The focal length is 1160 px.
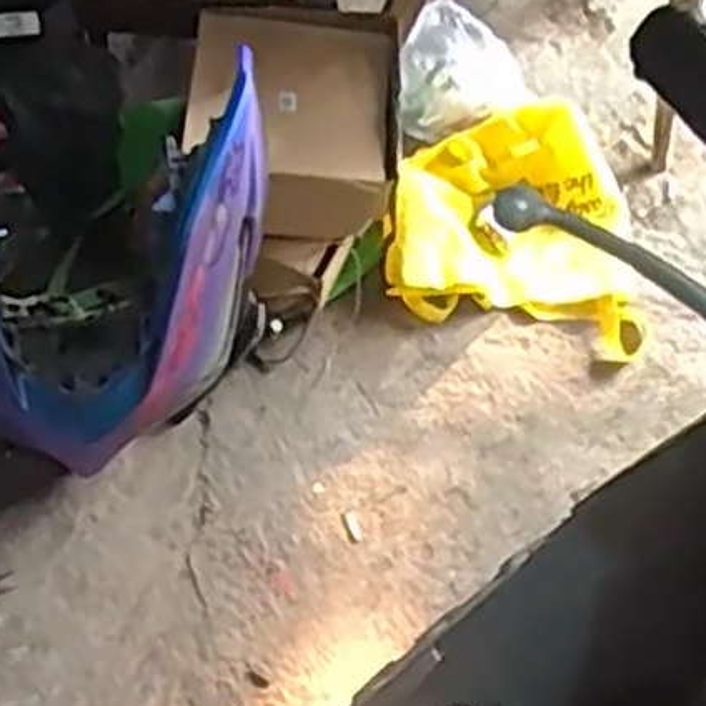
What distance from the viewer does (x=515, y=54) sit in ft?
5.553

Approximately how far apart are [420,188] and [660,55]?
1.119 m

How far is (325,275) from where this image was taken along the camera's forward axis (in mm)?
1502

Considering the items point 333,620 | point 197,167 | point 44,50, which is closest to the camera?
point 197,167

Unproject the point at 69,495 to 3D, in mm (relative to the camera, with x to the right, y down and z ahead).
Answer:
(-338, 169, 1386)

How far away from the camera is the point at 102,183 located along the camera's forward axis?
5.230ft

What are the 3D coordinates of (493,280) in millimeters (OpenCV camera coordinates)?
(193, -100, 1599)

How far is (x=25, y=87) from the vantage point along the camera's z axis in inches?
60.12

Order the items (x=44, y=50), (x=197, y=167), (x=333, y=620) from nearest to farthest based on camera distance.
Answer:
(x=197, y=167), (x=333, y=620), (x=44, y=50)

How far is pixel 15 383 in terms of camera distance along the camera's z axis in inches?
48.59

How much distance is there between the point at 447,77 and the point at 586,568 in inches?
44.84

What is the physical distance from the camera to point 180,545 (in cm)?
138.7

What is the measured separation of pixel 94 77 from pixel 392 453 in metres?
0.629

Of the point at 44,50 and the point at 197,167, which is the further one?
the point at 44,50

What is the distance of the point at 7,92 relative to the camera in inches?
59.46

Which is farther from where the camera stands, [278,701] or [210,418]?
[210,418]

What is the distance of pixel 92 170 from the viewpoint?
5.200ft

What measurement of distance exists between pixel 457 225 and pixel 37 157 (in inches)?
22.65

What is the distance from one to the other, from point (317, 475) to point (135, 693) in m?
0.337

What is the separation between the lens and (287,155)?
4.727ft

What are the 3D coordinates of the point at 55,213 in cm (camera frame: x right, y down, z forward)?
(-40.5, -18.9, 157.5)

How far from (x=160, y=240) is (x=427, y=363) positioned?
1.489ft

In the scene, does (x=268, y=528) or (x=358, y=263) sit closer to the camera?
(x=268, y=528)
